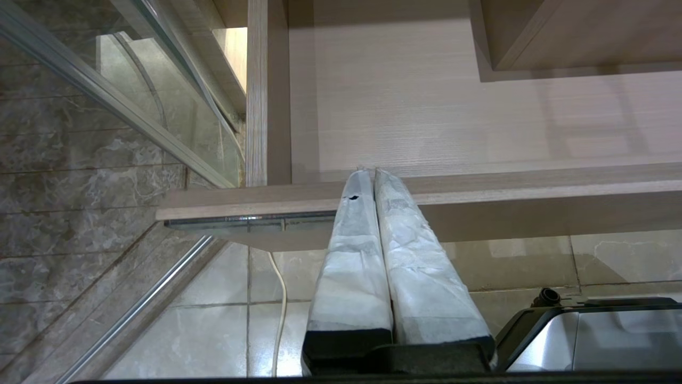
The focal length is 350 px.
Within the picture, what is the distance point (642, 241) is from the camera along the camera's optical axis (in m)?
0.60

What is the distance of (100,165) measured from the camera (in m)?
0.61

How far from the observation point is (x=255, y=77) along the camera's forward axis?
0.28 meters

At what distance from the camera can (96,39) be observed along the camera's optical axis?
273 mm

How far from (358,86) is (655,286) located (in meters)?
0.60

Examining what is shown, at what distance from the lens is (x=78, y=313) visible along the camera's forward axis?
55.8cm

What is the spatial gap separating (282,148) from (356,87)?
0.432ft

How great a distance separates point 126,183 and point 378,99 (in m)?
0.47

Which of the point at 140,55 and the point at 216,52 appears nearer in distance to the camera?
the point at 140,55

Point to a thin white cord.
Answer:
(283, 310)

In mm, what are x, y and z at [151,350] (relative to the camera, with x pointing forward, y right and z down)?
(555, -306, 243)

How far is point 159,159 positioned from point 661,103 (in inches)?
28.39

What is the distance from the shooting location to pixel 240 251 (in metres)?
0.59

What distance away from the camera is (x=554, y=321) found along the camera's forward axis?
0.36m

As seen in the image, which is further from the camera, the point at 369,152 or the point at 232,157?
the point at 232,157

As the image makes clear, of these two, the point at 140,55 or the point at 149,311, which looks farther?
the point at 149,311

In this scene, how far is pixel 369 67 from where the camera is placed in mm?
406

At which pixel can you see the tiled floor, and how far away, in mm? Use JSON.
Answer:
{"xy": [212, 330], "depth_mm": 562}

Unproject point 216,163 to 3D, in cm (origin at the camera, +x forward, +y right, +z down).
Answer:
(49.2, -17.8, -5.0)
